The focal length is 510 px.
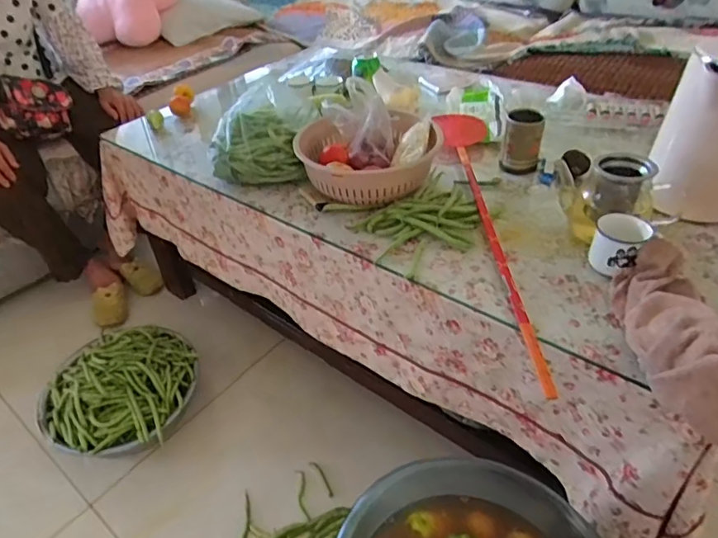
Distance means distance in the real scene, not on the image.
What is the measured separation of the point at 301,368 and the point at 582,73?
1018mm

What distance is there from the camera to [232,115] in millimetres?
883

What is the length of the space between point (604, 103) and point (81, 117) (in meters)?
1.22

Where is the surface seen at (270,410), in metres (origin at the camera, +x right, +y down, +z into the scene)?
(-0.192, 0.306, 1.091)

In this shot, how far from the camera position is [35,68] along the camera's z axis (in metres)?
1.25

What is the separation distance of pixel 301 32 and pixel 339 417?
132.0cm

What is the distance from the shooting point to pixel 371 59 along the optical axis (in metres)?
1.09

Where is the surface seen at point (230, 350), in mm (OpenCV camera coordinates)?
(-320, 203, 1255)

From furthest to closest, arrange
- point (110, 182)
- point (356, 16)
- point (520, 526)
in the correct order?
point (356, 16), point (110, 182), point (520, 526)

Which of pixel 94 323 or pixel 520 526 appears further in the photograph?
pixel 94 323

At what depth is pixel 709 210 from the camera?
0.78 meters

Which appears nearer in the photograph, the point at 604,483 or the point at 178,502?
the point at 604,483

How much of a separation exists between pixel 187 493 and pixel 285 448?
0.677ft

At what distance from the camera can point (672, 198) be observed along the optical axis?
2.459ft

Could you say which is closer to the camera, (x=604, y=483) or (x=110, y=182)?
(x=604, y=483)

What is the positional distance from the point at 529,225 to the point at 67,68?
122.3 cm

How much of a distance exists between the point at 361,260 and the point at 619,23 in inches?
45.27

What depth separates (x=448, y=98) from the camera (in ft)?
3.66

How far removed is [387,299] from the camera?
788 mm

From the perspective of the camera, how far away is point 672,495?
1.996 feet

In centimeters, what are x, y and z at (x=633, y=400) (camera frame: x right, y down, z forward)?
(30.9, 14.9, 60.0)

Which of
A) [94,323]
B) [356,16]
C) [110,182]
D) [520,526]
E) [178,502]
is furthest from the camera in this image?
[356,16]

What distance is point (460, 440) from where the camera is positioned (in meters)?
0.94
